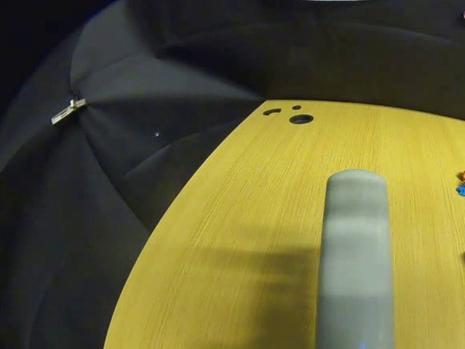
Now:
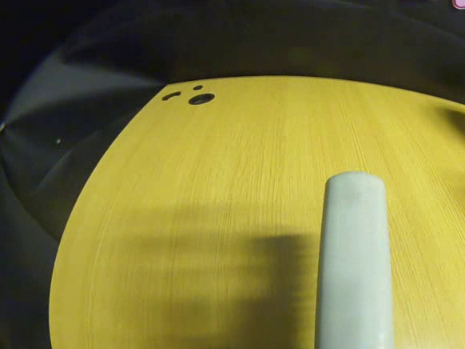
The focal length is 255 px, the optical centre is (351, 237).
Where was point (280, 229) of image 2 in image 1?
hidden
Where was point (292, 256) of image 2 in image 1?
hidden
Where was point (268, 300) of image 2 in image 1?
hidden
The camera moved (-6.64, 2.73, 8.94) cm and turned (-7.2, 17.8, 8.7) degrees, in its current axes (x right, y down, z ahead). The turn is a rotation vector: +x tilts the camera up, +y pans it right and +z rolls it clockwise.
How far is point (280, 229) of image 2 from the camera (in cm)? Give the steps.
Match in image 1: hidden, so can't triangulate
Depth by eye ≈ 27.1 cm
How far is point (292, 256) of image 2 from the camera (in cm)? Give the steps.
Match in image 1: hidden, so can't triangulate
Depth by eye ≈ 25.6 cm
